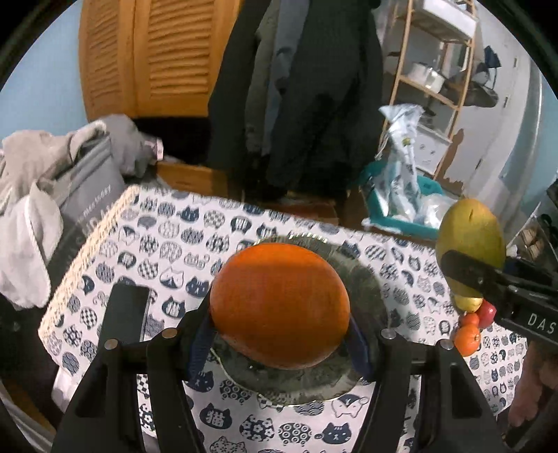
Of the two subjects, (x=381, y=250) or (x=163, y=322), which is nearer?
(x=163, y=322)

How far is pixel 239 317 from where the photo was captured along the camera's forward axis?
76 mm

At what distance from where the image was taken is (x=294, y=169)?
1.773 ft

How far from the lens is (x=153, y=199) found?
0.393m

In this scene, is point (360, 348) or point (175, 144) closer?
point (360, 348)

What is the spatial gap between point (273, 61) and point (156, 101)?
451mm

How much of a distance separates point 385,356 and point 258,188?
2.543 ft

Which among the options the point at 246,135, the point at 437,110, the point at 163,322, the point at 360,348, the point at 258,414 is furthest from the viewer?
the point at 437,110

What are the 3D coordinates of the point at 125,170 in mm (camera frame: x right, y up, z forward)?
(-496, 209, 544)

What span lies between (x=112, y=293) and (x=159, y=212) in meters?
0.186

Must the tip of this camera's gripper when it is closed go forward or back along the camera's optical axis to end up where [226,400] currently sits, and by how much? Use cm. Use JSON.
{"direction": "forward", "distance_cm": 7.4}

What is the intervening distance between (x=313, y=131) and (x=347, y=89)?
14.4cm

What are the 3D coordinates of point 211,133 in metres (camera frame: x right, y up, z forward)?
(-0.187, 0.289, 0.540)

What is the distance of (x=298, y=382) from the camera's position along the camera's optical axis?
0.238 meters

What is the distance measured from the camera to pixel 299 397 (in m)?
0.220

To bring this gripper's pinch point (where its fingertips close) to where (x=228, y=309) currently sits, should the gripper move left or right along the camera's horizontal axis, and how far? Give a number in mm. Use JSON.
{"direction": "left", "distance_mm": 19}

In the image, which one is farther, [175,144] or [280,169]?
[175,144]

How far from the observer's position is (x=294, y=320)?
75mm

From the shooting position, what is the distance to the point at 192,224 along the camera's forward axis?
1.239ft

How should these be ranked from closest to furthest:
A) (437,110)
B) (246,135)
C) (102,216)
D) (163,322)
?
(163,322)
(102,216)
(246,135)
(437,110)

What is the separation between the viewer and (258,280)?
0.258 feet

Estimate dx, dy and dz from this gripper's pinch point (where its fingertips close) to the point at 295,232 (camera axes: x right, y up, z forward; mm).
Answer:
(33, 40, 254)

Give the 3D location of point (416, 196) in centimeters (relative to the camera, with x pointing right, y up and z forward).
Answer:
(40.9, 11.5, 52.6)

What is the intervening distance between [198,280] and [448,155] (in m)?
1.935

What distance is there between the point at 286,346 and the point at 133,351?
63mm

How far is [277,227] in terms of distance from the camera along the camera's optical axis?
388 mm

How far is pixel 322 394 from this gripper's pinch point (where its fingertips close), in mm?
209
